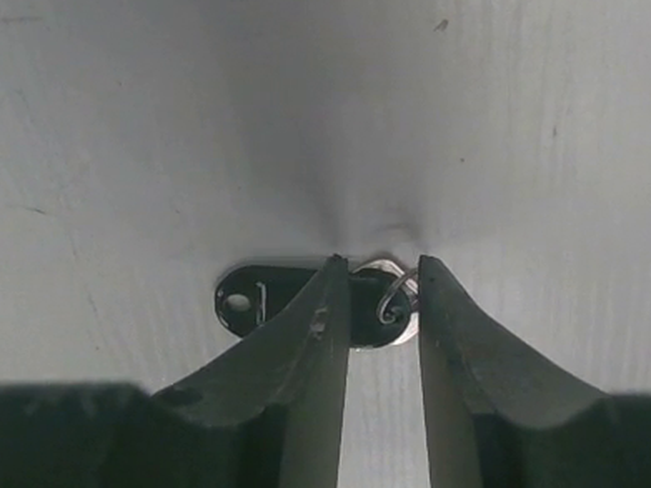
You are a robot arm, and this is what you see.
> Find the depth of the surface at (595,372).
roughly 181mm
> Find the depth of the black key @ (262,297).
roughly 163mm
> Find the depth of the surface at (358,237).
roughly 156mm
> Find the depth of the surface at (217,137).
roughly 143mm
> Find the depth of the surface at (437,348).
roughly 95mm
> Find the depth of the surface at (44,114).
roughly 140mm
